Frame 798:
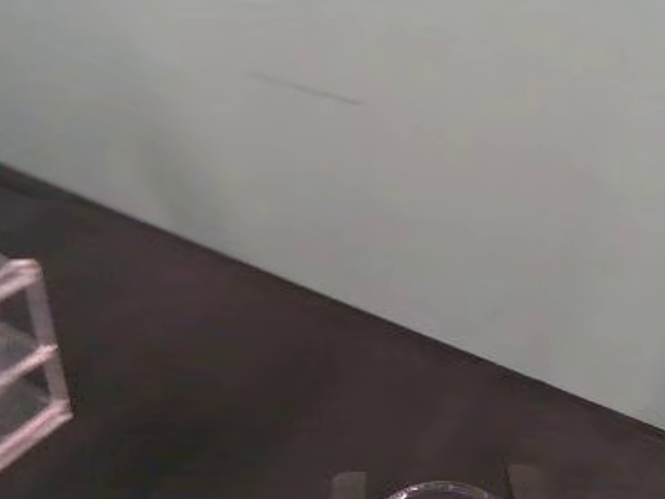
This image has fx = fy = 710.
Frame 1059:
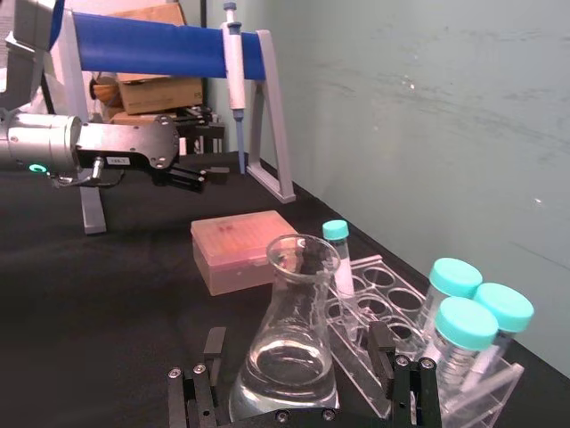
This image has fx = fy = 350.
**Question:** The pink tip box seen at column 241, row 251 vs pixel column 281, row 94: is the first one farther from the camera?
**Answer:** no

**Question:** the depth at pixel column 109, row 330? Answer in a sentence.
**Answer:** The depth of pixel column 109, row 330 is 335 millimeters.

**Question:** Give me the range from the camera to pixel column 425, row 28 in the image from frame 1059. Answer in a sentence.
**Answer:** The camera is separated from pixel column 425, row 28 in the image from frame 1059 by 707 millimeters.

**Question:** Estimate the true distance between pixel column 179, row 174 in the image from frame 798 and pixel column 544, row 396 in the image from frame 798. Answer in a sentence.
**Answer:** The straight-line distance between pixel column 179, row 174 in the image from frame 798 and pixel column 544, row 396 in the image from frame 798 is 565 millimeters.

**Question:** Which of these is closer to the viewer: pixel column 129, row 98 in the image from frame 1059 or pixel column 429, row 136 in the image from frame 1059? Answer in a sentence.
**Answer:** When pixel column 129, row 98 in the image from frame 1059 and pixel column 429, row 136 in the image from frame 1059 are compared by distance to the camera, the closer is pixel column 429, row 136 in the image from frame 1059.

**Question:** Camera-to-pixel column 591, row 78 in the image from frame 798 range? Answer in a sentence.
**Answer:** Seen from the camera, pixel column 591, row 78 in the image from frame 798 lies at a depth of 508 millimeters.

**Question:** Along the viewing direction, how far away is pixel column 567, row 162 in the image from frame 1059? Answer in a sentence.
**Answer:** The camera depth at pixel column 567, row 162 in the image from frame 1059 is 533 millimeters.

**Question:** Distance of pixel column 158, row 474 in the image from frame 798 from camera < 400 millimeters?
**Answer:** yes

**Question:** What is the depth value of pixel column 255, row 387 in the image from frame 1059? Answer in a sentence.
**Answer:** The distance from the camera to pixel column 255, row 387 in the image from frame 1059 comes out to 240 millimeters.

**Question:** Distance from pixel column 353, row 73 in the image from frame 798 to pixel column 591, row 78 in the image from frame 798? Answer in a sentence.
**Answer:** Pixel column 353, row 73 in the image from frame 798 lies at a distance from pixel column 591, row 78 in the image from frame 798 of about 205 millimeters.

